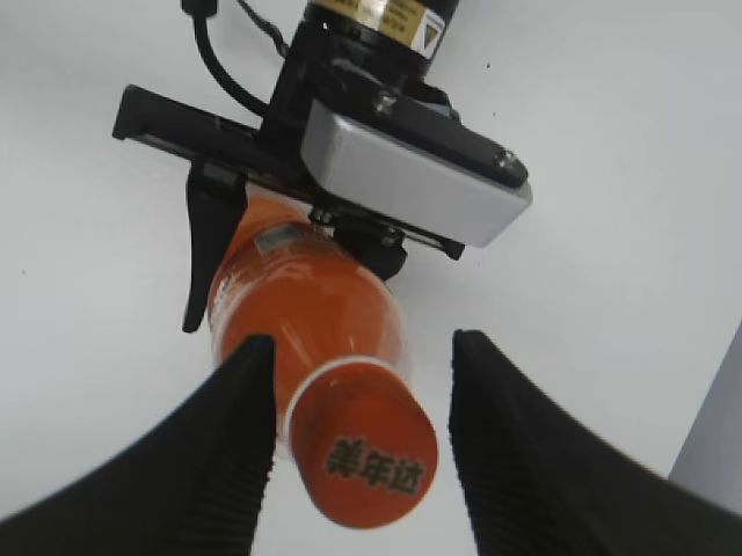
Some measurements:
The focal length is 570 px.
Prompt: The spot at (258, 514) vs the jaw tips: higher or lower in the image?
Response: lower

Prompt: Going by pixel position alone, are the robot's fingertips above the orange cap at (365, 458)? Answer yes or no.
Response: yes

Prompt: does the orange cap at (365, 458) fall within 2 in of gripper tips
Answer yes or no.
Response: yes

